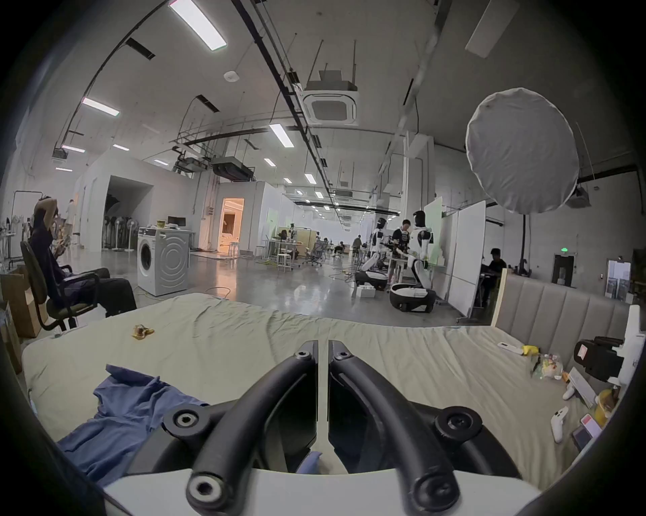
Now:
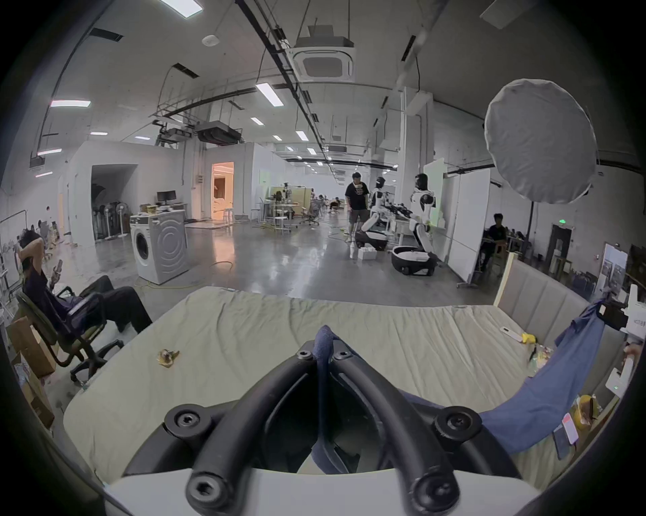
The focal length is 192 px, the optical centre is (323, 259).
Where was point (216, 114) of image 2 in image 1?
[231, 150]
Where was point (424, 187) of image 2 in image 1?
[422, 224]
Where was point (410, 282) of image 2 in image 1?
[408, 318]
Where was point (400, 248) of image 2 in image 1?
[398, 285]
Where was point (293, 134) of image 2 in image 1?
[303, 177]
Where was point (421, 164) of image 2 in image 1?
[422, 206]
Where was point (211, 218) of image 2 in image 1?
[217, 250]
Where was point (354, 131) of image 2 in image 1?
[360, 177]
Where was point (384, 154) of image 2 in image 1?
[389, 199]
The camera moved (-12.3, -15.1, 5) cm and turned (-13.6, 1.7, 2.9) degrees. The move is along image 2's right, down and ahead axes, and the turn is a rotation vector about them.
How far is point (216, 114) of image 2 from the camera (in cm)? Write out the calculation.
Match in image 1: (231, 150)
Lens distortion: too large to triangulate
Estimated depth ~ 484.6 cm
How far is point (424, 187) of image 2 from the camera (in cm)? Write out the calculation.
Match in image 1: (422, 224)
Lens distortion: too large to triangulate
Estimated depth ~ 250.3 cm
